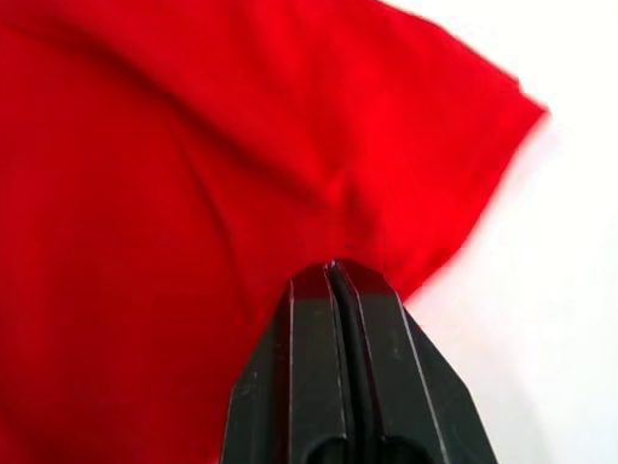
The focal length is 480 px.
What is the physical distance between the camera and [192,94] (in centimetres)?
11.6

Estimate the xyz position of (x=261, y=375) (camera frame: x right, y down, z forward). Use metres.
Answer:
(-0.006, 0.019, 0.064)

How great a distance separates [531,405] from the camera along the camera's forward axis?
0.098 m

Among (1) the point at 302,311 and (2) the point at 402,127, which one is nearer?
(1) the point at 302,311

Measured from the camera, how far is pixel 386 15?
0.425 feet

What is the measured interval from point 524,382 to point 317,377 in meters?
0.060

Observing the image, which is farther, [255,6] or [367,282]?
[255,6]

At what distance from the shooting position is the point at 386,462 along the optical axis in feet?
0.186

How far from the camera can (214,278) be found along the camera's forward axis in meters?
0.105

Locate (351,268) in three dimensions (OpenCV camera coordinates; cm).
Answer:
(0.7, 0.6, 8.3)

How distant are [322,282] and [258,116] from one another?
0.170 feet

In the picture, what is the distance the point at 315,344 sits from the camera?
0.215 feet

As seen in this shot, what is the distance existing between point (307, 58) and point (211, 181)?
0.042 meters

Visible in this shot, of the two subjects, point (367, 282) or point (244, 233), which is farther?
point (244, 233)

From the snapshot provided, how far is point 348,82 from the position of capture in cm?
12.0

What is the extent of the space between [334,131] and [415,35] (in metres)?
0.038

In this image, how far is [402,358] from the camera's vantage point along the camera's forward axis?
0.064 m

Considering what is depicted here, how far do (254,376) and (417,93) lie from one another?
0.084m

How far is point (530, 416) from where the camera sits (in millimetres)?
97

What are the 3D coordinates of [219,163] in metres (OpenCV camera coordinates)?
(-0.022, -0.016, 0.113)
